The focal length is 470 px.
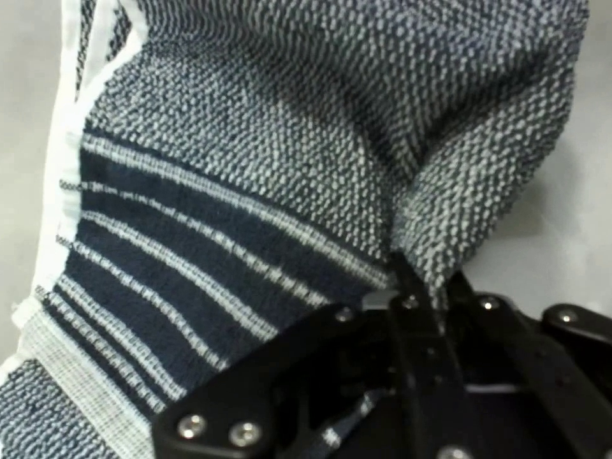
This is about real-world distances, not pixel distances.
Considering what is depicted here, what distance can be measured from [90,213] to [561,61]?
207mm

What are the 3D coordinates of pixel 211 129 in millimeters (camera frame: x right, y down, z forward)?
(-39, -42, 198)

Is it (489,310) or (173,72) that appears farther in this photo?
(173,72)

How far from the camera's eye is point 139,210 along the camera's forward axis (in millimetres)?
219

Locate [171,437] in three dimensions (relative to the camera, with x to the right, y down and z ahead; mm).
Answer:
(-23, 35, 82)

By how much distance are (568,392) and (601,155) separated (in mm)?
180

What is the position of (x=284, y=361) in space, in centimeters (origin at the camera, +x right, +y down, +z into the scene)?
(-0.4, 2.9, 10.1)

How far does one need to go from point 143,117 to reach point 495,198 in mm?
149

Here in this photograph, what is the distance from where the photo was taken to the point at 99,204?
0.23m

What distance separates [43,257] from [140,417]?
0.338 ft

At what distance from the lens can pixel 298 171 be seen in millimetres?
188

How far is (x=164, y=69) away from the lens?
0.675 feet

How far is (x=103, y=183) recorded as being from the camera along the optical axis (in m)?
0.22

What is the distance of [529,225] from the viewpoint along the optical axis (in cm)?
22.4

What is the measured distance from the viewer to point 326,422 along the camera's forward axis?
0.376 feet

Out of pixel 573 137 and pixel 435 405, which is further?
pixel 573 137

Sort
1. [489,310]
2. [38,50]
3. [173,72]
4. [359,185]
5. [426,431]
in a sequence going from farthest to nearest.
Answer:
[38,50]
[173,72]
[359,185]
[489,310]
[426,431]

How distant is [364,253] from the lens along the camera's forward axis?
17.8cm

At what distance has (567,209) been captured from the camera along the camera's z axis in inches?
8.76

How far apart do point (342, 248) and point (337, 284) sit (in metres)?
0.01

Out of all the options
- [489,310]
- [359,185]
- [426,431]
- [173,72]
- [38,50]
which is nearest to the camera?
[426,431]

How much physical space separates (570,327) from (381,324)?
47 millimetres
